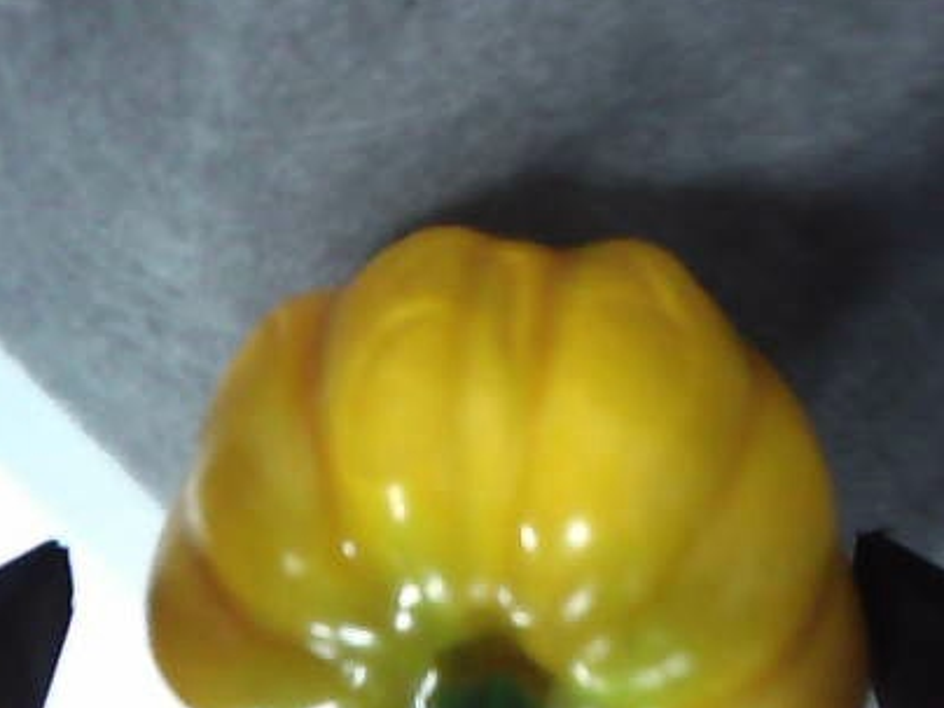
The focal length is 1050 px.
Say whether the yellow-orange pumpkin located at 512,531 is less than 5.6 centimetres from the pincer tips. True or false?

true

